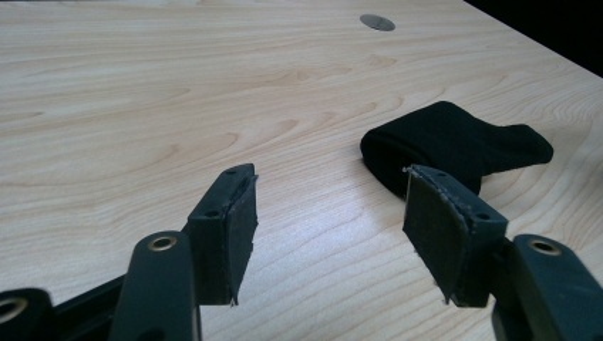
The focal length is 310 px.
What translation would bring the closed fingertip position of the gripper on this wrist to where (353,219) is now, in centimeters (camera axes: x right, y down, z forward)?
(2.3, 2.3, 8.2)

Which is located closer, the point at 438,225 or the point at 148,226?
the point at 438,225

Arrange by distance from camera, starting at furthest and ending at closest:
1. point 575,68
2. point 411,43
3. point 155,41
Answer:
point 575,68, point 411,43, point 155,41

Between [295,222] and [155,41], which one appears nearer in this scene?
[295,222]

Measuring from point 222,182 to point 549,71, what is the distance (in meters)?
0.498

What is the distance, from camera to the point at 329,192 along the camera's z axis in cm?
20.7

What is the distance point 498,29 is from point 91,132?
57.2 centimetres

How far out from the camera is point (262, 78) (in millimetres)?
281

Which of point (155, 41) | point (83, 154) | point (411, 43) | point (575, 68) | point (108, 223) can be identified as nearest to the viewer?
point (108, 223)

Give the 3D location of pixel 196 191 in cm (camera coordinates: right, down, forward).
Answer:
(-6.4, 1.2, 18.9)

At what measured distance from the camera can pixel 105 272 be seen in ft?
0.490

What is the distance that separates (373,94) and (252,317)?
0.225 meters

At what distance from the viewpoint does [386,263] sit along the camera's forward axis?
17.9 centimetres

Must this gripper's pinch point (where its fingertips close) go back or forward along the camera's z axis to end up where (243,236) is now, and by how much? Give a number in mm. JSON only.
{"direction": "back", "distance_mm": 39}

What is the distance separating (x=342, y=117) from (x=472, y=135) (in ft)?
0.330

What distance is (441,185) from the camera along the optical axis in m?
0.076

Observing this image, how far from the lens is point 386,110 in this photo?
28.2 cm

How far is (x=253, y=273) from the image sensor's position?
16.1 centimetres

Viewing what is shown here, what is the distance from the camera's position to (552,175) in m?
0.260

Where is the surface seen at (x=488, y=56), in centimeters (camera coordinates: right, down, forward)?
(24.8, -15.3, 40.8)

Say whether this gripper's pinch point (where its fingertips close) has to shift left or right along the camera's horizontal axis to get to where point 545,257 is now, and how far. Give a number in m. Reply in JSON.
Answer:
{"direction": "right", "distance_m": 0.031}

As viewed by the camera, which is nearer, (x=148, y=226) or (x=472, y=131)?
(x=148, y=226)

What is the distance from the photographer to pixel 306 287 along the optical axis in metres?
0.161

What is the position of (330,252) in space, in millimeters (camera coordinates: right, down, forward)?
(17, 47, 177)

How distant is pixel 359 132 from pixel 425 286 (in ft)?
0.418

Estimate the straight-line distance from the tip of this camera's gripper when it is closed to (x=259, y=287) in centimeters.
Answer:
7.5

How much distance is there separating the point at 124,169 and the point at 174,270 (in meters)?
0.168
